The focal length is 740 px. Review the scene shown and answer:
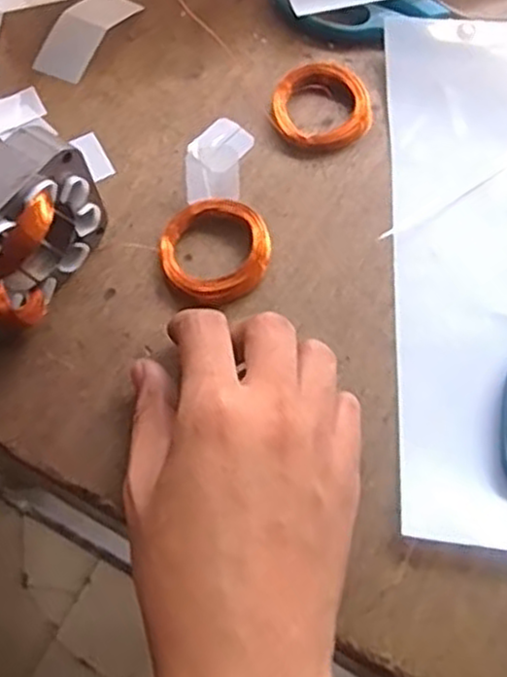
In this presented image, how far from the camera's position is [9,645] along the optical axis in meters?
0.791

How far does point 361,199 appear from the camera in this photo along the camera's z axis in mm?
388

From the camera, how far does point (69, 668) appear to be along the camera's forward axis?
0.781m

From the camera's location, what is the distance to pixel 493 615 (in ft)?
1.026

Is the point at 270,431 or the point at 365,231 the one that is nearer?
the point at 270,431

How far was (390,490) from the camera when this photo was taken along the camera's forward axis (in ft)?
1.084

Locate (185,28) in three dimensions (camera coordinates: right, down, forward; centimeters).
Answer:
(-4.3, -19.6, 44.1)

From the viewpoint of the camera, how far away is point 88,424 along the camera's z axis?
13.79 inches

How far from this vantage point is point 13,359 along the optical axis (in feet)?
1.202

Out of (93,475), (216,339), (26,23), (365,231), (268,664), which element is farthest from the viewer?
(26,23)

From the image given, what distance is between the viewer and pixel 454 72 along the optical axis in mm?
409

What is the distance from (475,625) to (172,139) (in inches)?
10.98

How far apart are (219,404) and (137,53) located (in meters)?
0.266

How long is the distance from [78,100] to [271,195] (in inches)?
5.37

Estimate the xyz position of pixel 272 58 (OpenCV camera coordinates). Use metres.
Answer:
(0.011, -0.172, 0.430)

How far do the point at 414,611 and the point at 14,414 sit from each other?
19.2 centimetres

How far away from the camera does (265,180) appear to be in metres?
0.396

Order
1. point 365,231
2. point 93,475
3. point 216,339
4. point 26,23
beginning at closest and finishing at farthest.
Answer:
point 216,339 < point 93,475 < point 365,231 < point 26,23

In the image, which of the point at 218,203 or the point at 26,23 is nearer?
the point at 218,203

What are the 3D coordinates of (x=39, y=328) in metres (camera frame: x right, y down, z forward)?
(-0.104, -0.007, 0.370)

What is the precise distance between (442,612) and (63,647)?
56.8 centimetres

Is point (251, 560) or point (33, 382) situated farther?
point (33, 382)

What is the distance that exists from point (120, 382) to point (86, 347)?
0.087 feet
